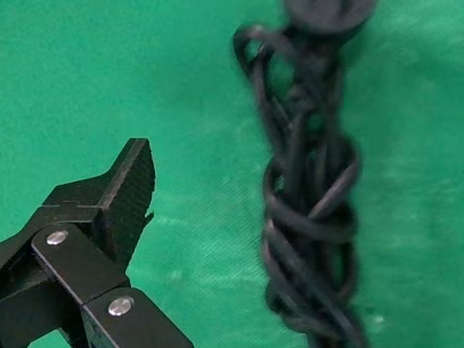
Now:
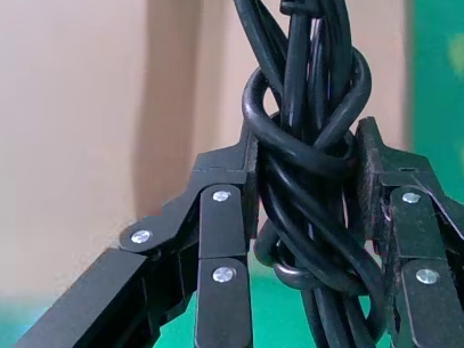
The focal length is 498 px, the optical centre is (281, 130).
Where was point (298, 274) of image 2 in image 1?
moved
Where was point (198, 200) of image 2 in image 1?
on the gripper
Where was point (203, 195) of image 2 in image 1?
on the gripper
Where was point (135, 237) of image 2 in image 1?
on the gripper
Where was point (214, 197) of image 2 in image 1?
on the gripper
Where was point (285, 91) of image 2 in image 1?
moved
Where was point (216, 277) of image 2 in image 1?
on the gripper
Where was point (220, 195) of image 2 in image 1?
on the gripper
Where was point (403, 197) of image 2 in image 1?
on the gripper
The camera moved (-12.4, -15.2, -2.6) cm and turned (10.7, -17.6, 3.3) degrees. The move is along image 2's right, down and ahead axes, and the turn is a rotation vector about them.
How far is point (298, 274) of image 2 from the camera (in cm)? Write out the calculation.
Match in image 1: it moved, so can't triangulate
Estimated depth ≈ 14.5 cm
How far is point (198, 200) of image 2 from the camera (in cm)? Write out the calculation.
Match in image 1: it moves with the camera, so can't triangulate
Estimated depth ≈ 11.9 cm
